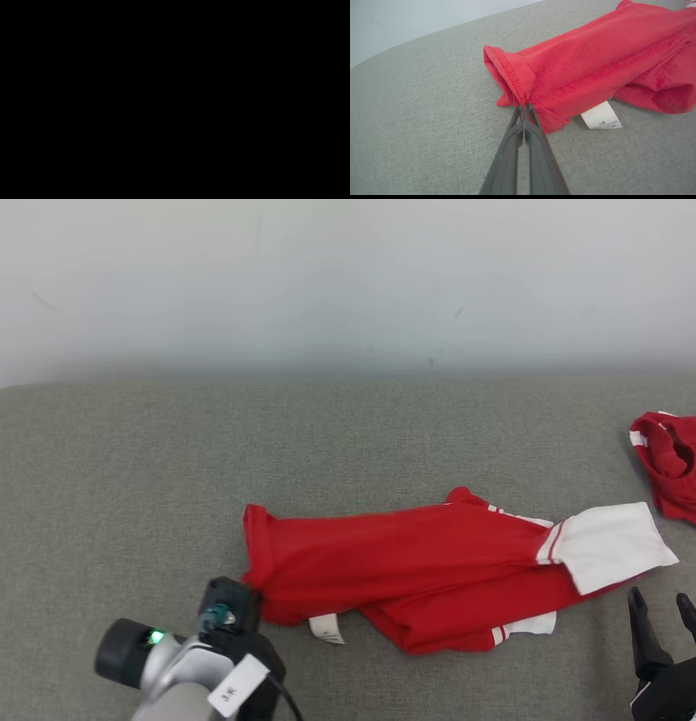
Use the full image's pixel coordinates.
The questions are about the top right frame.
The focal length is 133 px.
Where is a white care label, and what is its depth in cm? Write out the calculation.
Position in the image: (601, 116)
Edge pixels: (588, 127), (615, 113)
Span in the image = sqrt((615 - 588)^2 + (127 - 113)^2) = 30 px
Real span: about 2.7 cm
Depth = focal length * real span / span in the image = 133 * 2.7 / 30 = 12.0 cm
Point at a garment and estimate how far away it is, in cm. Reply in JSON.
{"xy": [593, 59], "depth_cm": 12.3}
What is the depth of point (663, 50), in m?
0.122
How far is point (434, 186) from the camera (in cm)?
12.2
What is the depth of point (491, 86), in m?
0.168
